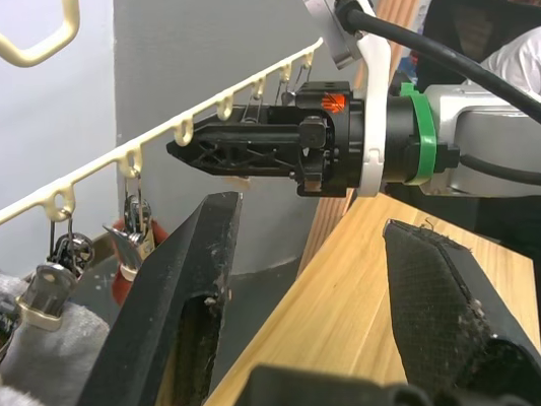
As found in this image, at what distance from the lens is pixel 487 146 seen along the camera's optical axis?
199 millimetres

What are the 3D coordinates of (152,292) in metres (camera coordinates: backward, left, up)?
(-0.064, 0.019, -0.014)

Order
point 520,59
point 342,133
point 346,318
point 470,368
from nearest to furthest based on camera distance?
point 470,368 → point 342,133 → point 346,318 → point 520,59

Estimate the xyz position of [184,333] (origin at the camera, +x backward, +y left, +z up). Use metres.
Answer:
(-0.063, 0.014, -0.020)

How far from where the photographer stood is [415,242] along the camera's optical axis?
3.47 inches

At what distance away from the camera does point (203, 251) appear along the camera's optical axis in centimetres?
7.2

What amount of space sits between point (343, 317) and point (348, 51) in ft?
1.01

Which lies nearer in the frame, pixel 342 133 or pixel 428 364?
pixel 428 364

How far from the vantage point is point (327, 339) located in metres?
0.40

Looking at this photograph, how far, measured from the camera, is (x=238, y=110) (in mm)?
211

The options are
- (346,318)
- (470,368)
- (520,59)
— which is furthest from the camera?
(520,59)

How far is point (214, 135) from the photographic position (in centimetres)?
20.3

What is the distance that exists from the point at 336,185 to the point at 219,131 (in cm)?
6.7

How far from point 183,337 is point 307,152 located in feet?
0.47

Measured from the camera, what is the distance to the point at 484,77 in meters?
0.15

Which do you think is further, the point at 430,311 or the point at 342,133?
the point at 342,133

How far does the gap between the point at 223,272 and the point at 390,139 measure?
0.15 meters

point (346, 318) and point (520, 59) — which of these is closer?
point (346, 318)

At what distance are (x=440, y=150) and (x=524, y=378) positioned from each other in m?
0.16

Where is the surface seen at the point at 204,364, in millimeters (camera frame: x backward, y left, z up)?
(-69, 11, -28)

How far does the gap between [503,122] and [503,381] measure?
16.6 centimetres

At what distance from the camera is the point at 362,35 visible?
180mm

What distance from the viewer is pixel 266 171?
209 mm
